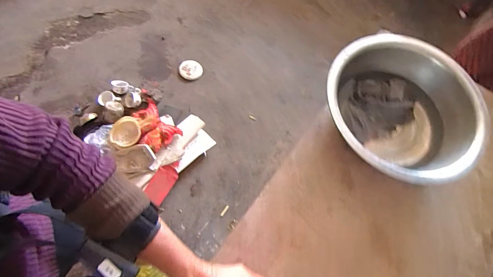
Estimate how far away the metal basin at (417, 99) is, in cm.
56.1
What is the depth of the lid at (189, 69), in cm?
152.1
